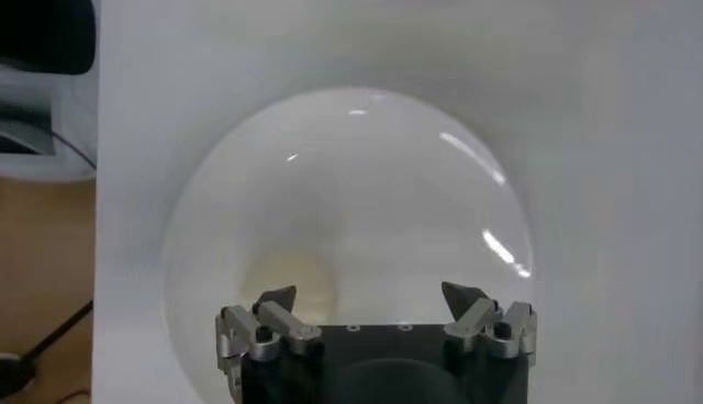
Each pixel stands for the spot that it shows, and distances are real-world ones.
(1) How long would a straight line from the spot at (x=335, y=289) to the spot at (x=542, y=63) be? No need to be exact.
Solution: Best guess: 0.29 metres.
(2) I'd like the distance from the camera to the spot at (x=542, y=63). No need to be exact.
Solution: Looks like 0.35 metres.
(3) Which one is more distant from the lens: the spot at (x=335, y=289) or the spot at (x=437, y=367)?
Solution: It's the spot at (x=335, y=289).
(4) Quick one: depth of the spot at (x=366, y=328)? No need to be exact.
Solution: About 0.16 metres.
